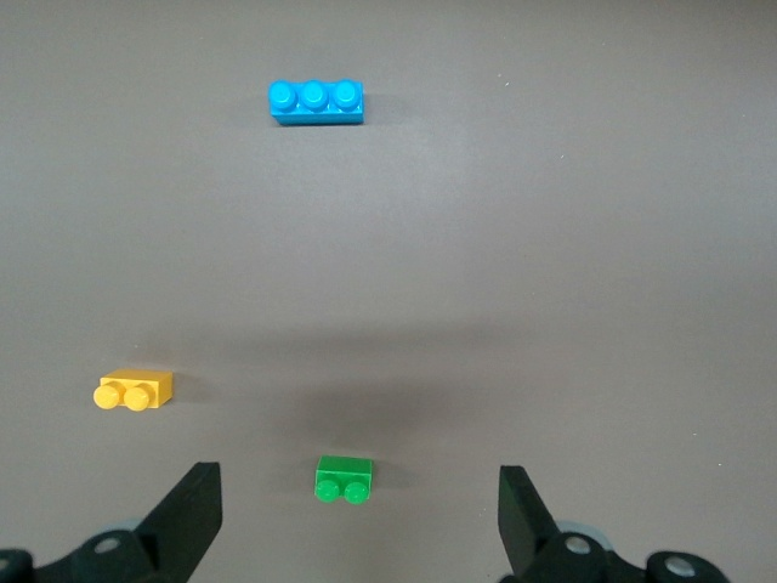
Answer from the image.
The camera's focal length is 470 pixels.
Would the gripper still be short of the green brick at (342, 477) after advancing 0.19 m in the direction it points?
yes
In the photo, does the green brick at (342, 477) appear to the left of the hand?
yes
